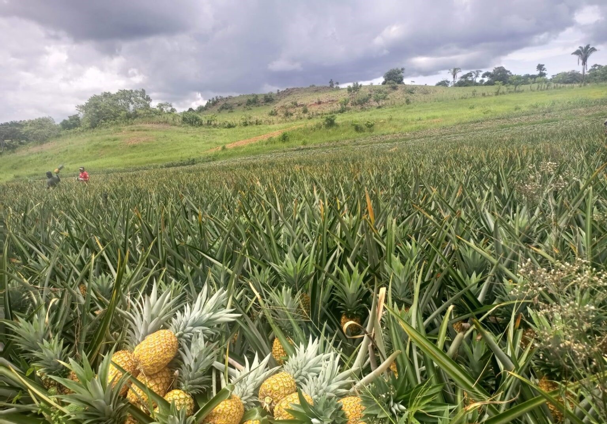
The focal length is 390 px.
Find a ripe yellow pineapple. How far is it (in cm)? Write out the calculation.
Position in the image: (292, 374)
Opposite edges: (261, 403), (318, 349)
Size in the image = √((318 − 261)² + (403 − 349)²) = 79 px
Actual size ≈ 24.2 cm
Distance = focal length × actual size ÷ size in the image = 390 × 24.2 ÷ 79 = 119.5 cm
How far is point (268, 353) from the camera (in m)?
1.412
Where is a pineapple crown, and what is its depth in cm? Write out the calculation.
Position in the image: (95, 393)
Opposite edges: (70, 359), (117, 422)
Size in the image = √((117 − 70)² + (422 − 359)²) = 79 px
Actual size ≈ 21.7 cm
Distance = focal length × actual size ÷ size in the image = 390 × 21.7 ÷ 79 = 107.1 cm
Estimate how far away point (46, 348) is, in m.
1.221
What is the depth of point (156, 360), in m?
1.147
